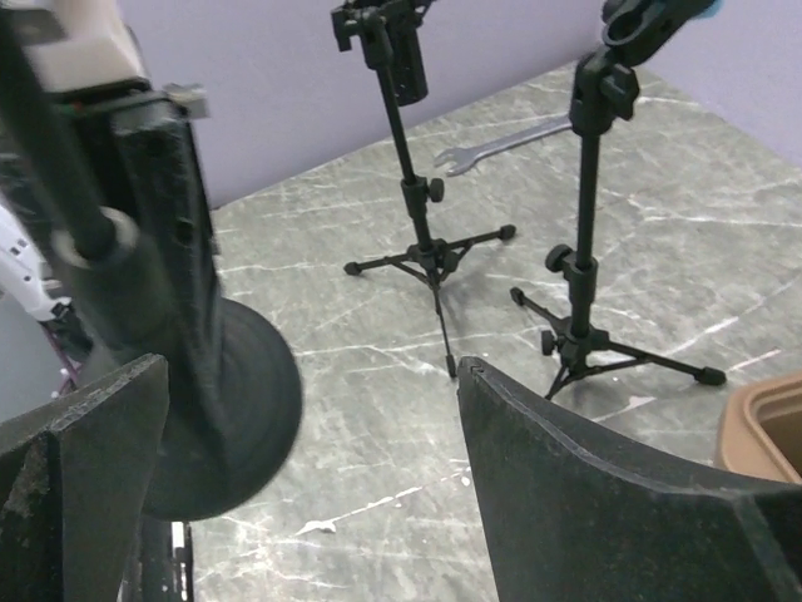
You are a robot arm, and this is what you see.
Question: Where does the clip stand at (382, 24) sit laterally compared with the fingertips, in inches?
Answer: 1.7 in to the right, more or less.

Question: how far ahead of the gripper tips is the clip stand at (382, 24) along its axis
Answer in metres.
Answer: Approximately 0.336 m.

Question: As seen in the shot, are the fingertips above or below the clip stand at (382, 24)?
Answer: The fingertips appear below the clip stand at (382, 24) in the shot.

